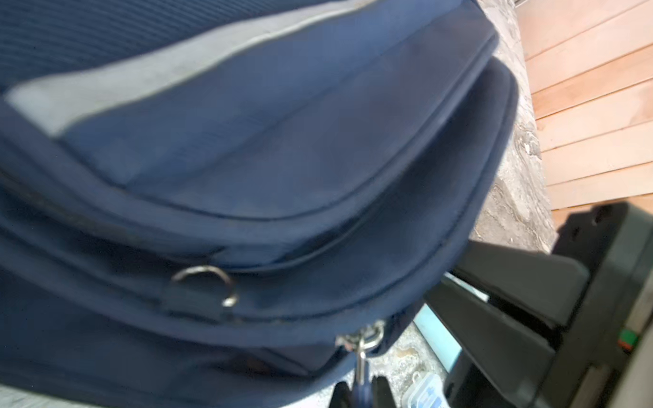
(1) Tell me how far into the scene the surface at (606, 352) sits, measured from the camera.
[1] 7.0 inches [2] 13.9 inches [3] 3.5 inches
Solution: 3
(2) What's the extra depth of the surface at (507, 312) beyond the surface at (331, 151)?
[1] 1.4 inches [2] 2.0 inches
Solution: 1
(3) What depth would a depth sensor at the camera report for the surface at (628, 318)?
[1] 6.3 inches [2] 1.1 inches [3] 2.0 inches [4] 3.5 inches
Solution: 4
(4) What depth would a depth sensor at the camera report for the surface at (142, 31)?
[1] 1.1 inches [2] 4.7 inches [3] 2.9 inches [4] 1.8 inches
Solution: 3
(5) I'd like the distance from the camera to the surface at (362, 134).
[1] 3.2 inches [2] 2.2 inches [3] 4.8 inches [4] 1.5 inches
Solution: 1
